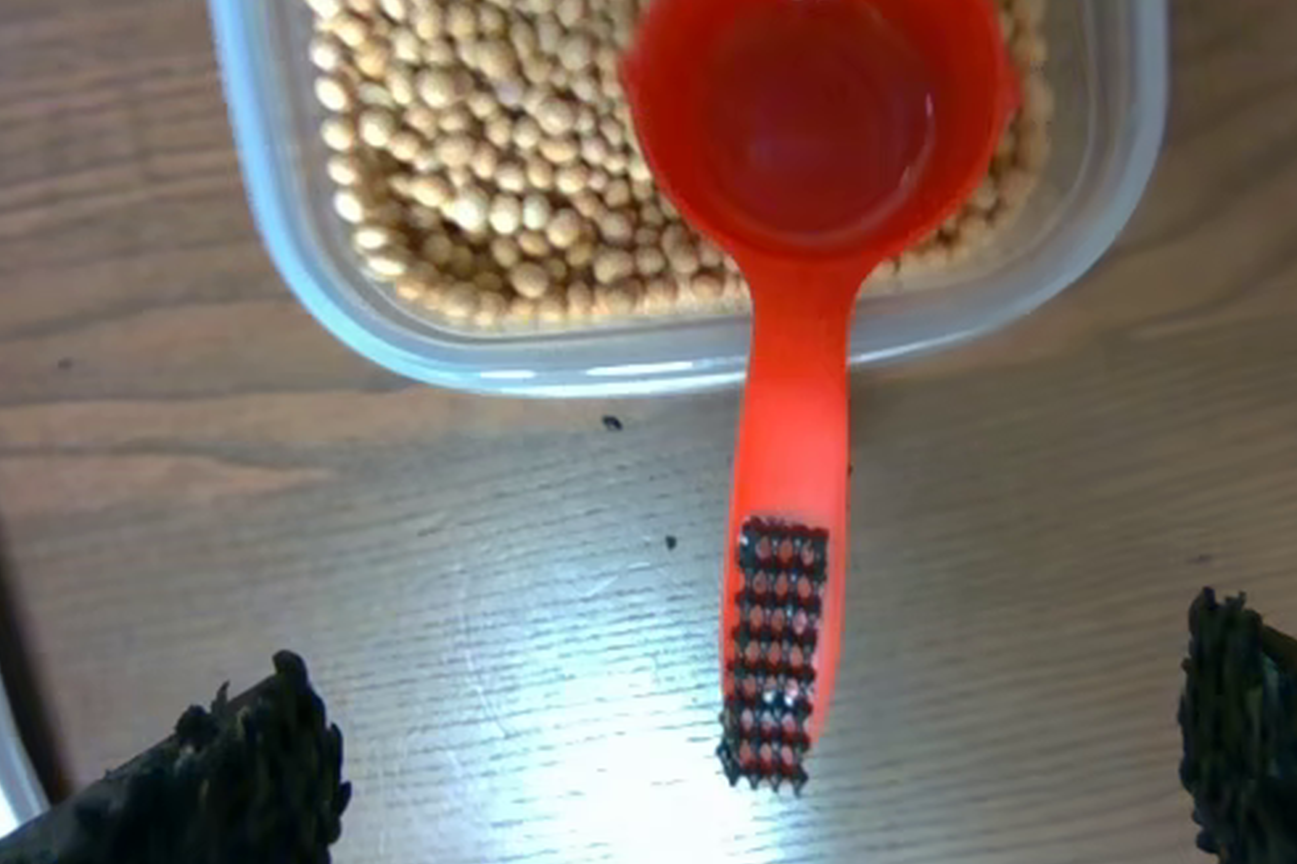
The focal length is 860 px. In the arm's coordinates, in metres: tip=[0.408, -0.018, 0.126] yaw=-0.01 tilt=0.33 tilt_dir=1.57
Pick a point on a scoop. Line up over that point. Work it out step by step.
Scoop: at (820, 77)
Going straight down, the gripper lands at: (727, 568)
Error right in the picture ≈ 0.016 m
Error up in the picture ≈ 0.088 m
Picture right, in the arm's axes = (cos(yaw), sin(yaw)) = (cos(-0.01), sin(-0.01)) = (1.000, -0.010)
Picture up, in the arm's axes = (-sin(yaw), cos(yaw)) = (0.010, 1.000)
Move = error right · picture right + error up · picture up = 0.016 · (1.000, -0.010) + 0.088 · (0.010, 1.000) = (0.017, 0.088) m
New position = tip + move = (0.408, -0.018) + (0.017, 0.088) = (0.425, 0.070) m
Length of the move = √(0.017² + 0.088²) = 0.090 m
Lined up to begin with (within 0.02 m)? 0.090 ≥ 0.02, so no
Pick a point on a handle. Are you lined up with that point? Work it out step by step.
Handle: at (791, 458)
Going straight down, the gripper lands at: (727, 568)
Error right in the picture ≈ 0.011 m
Error up in the picture ≈ 0.020 m
Picture right, in the arm's axes = (cos(yaw), sin(yaw)) = (cos(-0.01), sin(-0.01)) = (1.000, -0.010)
Picture up, in the arm's axes = (-sin(yaw), cos(yaw)) = (0.010, 1.000)
Move = error right · picture right + error up · picture up = 0.011 · (1.000, -0.010) + 0.020 · (0.010, 1.000) = (0.011, 0.020) m
New position = tip + move = (0.408, -0.018) + (0.011, 0.020) = (0.419, 0.002) m
Length of the move = √(0.011² + 0.020²) = 0.023 m
Lined up (within 0.02 m)? 0.023 ≥ 0.02, so no
